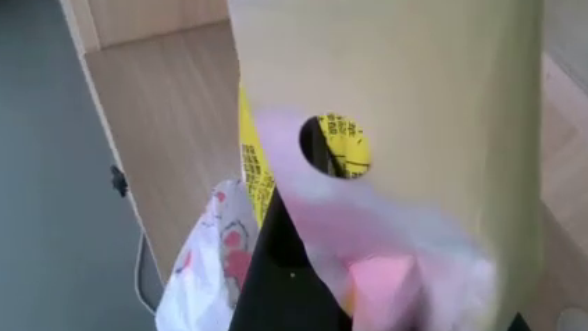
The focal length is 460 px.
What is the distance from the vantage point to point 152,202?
48.9cm

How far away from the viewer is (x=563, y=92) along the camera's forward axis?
0.291 m

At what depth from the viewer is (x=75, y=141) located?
1270 mm

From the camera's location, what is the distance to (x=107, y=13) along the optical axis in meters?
0.550

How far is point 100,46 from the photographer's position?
585 millimetres

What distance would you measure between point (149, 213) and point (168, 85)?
172mm

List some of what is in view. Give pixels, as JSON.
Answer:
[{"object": "snack bag", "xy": [391, 85]}]

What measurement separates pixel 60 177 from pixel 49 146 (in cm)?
10.5

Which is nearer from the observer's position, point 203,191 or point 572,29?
point 572,29

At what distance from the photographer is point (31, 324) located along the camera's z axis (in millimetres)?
1027

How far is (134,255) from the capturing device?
3.717 ft

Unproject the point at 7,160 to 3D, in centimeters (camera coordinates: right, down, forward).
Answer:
(-76.2, -1.3, 121.4)

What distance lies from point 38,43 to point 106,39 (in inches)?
40.32

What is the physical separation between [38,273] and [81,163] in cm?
30.4

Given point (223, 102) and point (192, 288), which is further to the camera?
point (223, 102)

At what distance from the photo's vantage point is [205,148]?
0.528 metres

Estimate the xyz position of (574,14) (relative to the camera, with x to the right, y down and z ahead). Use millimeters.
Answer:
(207, -111, 324)
